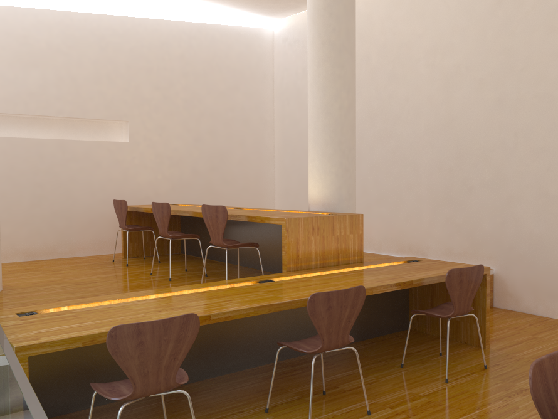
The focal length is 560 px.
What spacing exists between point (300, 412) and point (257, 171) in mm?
5437

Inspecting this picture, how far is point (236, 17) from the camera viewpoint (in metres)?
7.97

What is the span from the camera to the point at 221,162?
7.77 m

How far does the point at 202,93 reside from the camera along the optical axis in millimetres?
7568

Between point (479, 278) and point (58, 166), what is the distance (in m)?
4.93

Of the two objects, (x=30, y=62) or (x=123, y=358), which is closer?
(x=123, y=358)

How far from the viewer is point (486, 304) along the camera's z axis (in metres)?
4.02

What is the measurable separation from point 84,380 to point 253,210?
7.74 ft

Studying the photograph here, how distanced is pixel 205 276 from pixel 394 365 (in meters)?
2.10

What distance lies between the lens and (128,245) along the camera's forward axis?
6488mm

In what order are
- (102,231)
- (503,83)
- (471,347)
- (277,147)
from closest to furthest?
(471,347), (503,83), (102,231), (277,147)

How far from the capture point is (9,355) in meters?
1.51

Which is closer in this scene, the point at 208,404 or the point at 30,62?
the point at 208,404

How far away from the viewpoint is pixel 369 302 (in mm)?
4336

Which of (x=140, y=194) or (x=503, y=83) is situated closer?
(x=503, y=83)

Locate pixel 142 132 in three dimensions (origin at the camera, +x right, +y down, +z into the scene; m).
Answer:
(-1.72, -0.97, 7.08)

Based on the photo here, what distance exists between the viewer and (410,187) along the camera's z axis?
622cm

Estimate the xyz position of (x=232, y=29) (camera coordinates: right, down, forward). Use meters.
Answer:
(-0.65, -2.51, 7.81)

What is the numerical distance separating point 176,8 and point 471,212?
15.3 feet

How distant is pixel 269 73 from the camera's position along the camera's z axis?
820 cm

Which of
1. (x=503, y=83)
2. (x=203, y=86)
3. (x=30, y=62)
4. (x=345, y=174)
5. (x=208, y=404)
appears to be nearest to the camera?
(x=208, y=404)

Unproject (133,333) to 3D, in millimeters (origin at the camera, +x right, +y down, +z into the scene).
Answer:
(-556, 475, 2145)

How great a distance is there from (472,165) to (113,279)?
3.64m
